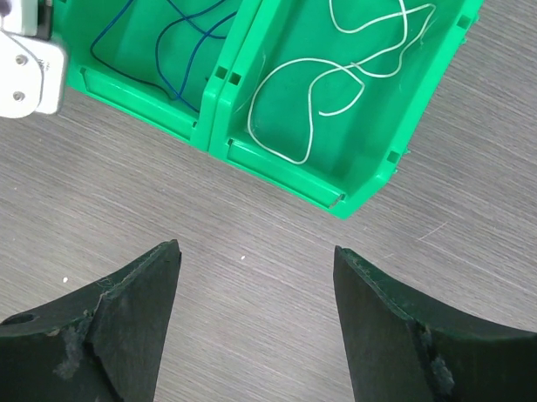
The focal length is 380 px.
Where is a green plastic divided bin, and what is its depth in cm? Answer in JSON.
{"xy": [363, 135], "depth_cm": 29.7}
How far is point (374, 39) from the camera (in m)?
0.30
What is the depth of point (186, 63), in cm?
31.5
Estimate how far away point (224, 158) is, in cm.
29.0
